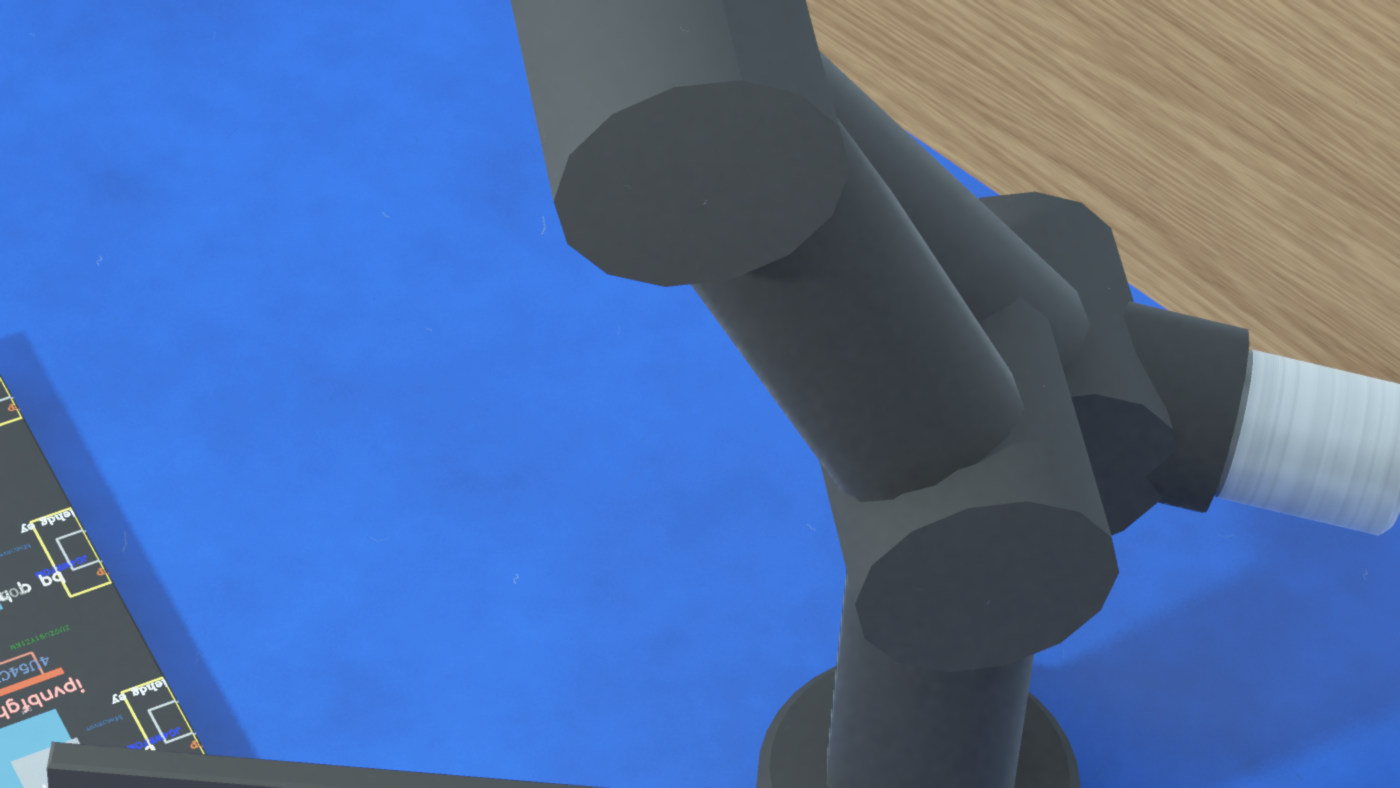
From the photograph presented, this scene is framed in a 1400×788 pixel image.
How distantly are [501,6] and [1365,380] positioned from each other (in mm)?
455

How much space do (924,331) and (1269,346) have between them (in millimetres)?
1642

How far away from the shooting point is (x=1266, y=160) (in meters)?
3.301

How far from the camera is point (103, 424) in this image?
1926 mm

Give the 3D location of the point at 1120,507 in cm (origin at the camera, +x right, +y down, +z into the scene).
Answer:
(14.4, 3.9, 177.4)

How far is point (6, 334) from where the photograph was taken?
6.406 feet

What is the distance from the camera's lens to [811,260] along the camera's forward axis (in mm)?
1533

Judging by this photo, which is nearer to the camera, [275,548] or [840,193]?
[840,193]

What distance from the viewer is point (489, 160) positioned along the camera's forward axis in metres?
2.022

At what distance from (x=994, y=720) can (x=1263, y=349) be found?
1.494m

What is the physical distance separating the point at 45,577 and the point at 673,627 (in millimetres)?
226

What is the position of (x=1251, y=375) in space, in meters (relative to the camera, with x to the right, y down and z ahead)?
(0.187, -0.006, 1.765)

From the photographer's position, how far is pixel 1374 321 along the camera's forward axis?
126.59 inches

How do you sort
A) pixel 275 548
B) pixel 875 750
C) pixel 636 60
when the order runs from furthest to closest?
pixel 275 548
pixel 875 750
pixel 636 60

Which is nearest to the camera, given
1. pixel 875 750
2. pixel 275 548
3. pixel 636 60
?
pixel 636 60

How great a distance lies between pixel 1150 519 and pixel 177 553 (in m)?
0.358

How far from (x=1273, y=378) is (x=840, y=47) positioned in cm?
160.2

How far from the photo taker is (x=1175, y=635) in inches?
74.15

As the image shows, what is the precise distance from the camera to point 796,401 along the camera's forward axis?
1592mm

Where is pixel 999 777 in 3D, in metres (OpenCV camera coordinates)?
(0.101, 0.130, 1.760)

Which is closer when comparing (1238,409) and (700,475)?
(1238,409)

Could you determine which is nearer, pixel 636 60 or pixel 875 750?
pixel 636 60

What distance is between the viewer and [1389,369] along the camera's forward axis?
10.466 ft
